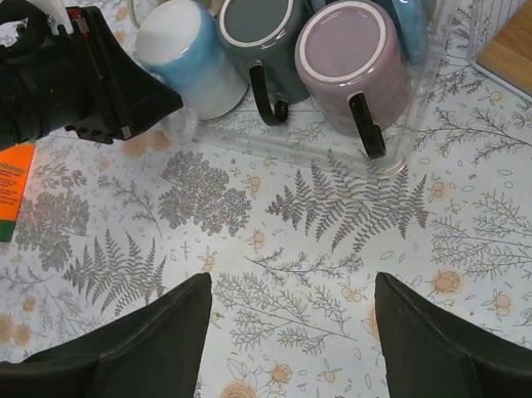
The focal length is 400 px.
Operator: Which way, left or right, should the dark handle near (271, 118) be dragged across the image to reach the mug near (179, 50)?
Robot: left
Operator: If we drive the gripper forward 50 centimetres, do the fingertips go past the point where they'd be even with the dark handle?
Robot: yes
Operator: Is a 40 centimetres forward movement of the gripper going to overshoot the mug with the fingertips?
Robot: yes
